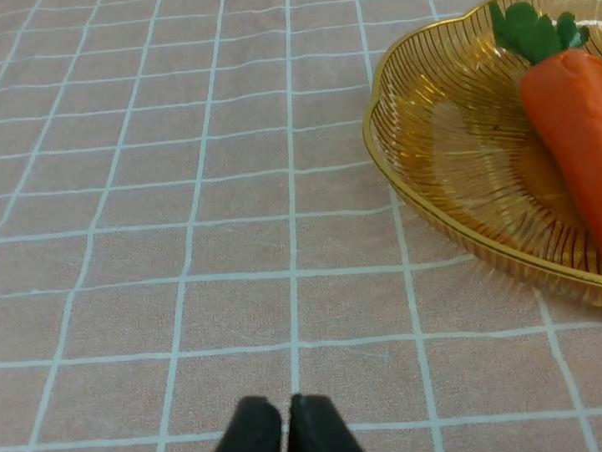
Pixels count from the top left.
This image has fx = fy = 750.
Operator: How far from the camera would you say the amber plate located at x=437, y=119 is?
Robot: Approx. 0.387 metres.
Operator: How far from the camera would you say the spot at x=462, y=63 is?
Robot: Approx. 0.399 metres.
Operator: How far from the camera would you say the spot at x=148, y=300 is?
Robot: Approx. 0.313 metres.
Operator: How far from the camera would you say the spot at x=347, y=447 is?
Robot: Approx. 0.096 metres.
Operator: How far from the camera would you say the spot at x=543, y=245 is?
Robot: Approx. 0.317 metres.
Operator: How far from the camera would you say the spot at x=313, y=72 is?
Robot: Approx. 0.457 metres.
